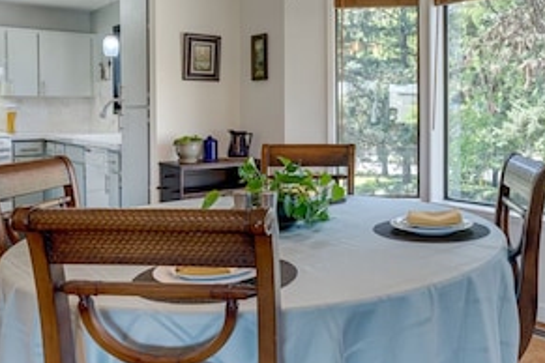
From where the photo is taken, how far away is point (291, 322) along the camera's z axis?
108cm

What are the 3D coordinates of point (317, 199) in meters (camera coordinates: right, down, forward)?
(0.15, 0.05, 1.77)

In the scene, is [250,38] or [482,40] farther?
[250,38]

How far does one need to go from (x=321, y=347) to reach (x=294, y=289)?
0.48 feet

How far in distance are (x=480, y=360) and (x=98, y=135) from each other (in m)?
5.32

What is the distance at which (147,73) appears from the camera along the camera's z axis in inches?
153

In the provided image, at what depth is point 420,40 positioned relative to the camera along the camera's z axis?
333cm

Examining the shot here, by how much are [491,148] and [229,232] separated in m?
2.66

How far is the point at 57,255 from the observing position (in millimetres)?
970

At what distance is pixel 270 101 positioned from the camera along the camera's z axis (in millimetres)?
3714

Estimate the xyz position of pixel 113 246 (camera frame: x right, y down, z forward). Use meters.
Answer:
(-0.24, 0.09, 0.93)

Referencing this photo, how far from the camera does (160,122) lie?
3.75m

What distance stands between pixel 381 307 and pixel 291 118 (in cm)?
255

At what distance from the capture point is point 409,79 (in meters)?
3.40

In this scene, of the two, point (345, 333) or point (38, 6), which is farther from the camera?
point (38, 6)

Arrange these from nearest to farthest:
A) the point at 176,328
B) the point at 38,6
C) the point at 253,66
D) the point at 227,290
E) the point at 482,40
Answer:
the point at 227,290 → the point at 176,328 → the point at 482,40 → the point at 253,66 → the point at 38,6

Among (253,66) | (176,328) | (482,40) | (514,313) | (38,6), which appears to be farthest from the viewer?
(38,6)

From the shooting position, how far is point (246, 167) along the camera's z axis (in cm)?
178

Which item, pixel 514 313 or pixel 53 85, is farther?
pixel 53 85

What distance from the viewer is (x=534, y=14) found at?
2.84 m

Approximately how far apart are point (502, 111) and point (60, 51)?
16.7ft

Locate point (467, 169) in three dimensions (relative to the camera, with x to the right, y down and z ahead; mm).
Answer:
(1201, -74, 3315)

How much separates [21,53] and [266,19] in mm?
3617
